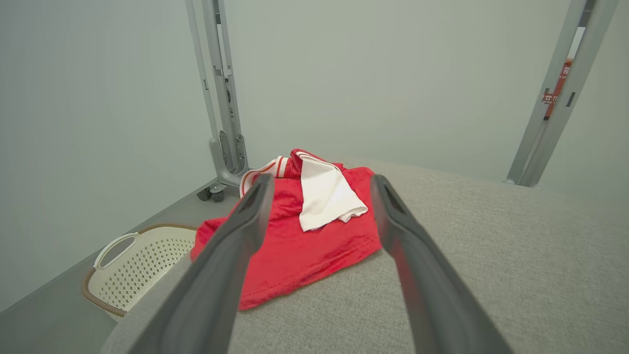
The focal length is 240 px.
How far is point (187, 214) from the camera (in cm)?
93.2
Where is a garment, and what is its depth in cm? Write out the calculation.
Position in the image: (322, 232)
Endpoints: (296, 149), (310, 283)
Span in pixels = √((310 − 296)² + (283 − 149)²) = 135 px
True span ≈ 17.7 cm
Distance from the camera = focal length × true span / span in pixels = 240 × 17.7 / 135 = 31.5 cm
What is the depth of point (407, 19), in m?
0.63
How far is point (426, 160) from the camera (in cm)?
76.0
